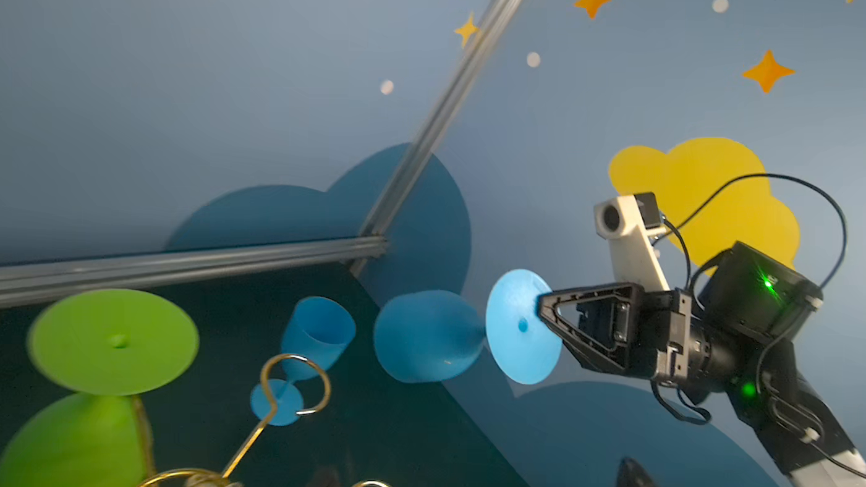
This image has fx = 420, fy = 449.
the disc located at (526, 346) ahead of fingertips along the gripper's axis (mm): 171
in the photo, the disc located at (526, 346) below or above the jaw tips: above
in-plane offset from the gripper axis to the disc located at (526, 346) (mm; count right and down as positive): [37, 106]
